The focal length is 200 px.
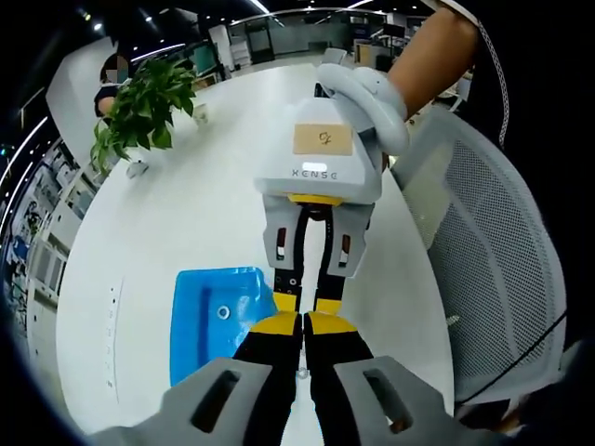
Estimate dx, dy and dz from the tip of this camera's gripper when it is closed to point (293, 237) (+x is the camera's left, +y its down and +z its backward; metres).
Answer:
(0.009, -0.048, -0.036)

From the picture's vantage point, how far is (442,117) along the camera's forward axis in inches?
8.61

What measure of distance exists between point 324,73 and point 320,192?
6.1cm

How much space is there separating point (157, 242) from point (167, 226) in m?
0.04

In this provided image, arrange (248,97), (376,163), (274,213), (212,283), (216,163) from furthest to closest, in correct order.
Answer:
(248,97), (216,163), (212,283), (274,213), (376,163)

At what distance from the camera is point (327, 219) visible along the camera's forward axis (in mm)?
151

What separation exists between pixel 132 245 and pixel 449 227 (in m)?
0.64

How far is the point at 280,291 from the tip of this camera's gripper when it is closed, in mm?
47

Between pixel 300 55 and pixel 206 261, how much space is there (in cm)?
663.3

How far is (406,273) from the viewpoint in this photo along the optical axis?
231 mm

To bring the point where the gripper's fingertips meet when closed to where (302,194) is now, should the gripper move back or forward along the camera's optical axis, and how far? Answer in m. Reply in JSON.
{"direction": "back", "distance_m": 0.029}

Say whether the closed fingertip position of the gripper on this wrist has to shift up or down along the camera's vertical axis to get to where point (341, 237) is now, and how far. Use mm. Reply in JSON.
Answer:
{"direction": "up", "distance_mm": 48}

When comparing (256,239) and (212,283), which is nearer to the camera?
(212,283)

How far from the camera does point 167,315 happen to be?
0.758 ft

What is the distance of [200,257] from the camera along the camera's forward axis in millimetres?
286

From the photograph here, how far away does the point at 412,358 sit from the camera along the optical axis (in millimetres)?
166

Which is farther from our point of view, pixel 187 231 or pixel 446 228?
pixel 187 231

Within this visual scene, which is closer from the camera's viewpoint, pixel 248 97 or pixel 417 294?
pixel 417 294

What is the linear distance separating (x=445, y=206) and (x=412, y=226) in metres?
0.08

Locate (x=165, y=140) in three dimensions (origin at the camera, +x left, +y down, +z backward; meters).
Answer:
(0.356, -0.220, -0.394)

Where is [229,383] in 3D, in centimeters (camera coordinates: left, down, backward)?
(2.4, 5.4, -4.7)

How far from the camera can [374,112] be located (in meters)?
0.07

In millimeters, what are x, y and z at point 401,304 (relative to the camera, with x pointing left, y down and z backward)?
(-127, 102, -210)

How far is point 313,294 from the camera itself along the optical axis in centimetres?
23.6

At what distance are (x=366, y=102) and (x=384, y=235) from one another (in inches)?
9.06

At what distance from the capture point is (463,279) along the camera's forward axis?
222mm

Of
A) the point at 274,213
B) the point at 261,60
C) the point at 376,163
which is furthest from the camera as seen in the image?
the point at 261,60
